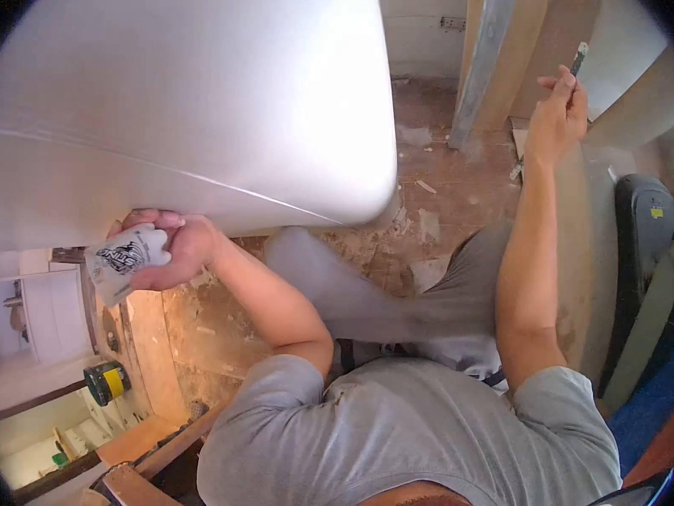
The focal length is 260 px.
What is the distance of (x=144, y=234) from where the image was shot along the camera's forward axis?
193 mm

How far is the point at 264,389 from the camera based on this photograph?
0.278m

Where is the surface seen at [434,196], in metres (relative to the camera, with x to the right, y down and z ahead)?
(0.324, -0.191, 0.813)

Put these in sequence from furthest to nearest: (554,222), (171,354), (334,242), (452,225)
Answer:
(171,354)
(334,242)
(452,225)
(554,222)

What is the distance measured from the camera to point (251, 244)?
1.004 m

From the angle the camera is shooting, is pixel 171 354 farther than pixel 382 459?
Yes

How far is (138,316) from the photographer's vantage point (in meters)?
1.204

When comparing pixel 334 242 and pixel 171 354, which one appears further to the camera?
pixel 171 354

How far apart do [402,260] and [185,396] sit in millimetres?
1354

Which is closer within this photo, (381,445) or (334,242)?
(381,445)

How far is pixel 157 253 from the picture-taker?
0.671ft

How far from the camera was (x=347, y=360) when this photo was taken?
0.489 m

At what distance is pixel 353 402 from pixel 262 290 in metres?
0.197

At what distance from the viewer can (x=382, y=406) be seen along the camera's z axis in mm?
261

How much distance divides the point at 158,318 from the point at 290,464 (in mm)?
1372

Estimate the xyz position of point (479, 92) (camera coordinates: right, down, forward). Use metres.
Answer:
(0.373, -0.426, 0.510)

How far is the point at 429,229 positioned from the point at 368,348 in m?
0.480

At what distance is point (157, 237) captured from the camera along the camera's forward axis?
20.7cm

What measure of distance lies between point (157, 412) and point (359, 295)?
5.822 feet

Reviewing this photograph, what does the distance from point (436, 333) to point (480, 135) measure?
71.9 centimetres

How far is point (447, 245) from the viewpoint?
795 millimetres

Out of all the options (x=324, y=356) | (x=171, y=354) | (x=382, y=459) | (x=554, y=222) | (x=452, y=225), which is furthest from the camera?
(x=171, y=354)

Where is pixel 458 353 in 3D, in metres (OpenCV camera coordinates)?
(0.224, 0.183, 0.413)
